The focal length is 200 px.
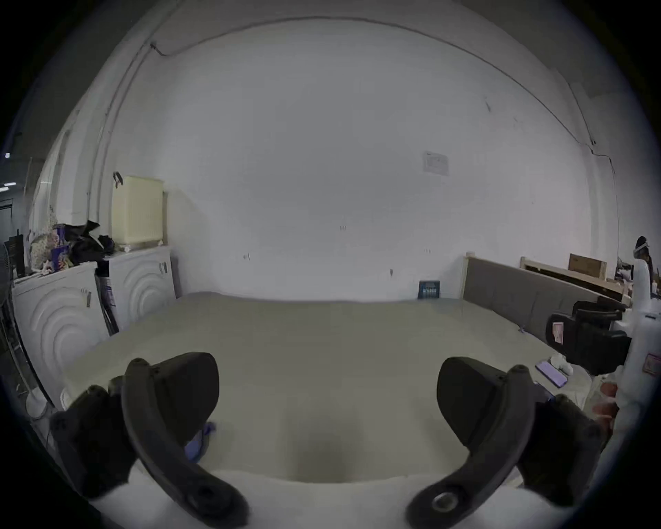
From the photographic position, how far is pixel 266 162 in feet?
3.72

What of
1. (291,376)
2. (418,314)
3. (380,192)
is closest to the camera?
(291,376)

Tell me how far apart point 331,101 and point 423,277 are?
142.1 cm

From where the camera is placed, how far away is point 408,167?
116.0cm

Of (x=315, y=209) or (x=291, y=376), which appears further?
(x=315, y=209)

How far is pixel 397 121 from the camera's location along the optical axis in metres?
1.09

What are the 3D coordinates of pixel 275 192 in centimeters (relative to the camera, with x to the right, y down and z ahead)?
(-35.6, -47.2, 117.3)

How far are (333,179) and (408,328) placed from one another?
3.179 ft

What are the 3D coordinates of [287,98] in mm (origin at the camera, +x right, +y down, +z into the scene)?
(-308, -1189, 1038)

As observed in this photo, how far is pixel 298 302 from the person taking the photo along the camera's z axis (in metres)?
1.21

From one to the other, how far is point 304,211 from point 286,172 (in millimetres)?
289

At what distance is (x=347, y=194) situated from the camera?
3.897ft

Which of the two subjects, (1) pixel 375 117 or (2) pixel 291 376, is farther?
(1) pixel 375 117

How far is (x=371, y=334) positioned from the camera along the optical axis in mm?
816

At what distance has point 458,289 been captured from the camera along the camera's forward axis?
1.30 meters

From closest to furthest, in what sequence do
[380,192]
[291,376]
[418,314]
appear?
[291,376] < [418,314] < [380,192]

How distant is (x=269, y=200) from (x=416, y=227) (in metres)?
0.99

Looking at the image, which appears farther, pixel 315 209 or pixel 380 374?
pixel 315 209

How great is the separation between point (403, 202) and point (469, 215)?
1.869 ft

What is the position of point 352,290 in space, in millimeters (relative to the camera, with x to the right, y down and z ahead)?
(140, 169, 1284)

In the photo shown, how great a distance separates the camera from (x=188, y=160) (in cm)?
109.7

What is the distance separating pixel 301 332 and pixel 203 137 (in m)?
1.53

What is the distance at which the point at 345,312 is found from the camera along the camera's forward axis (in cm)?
107.4
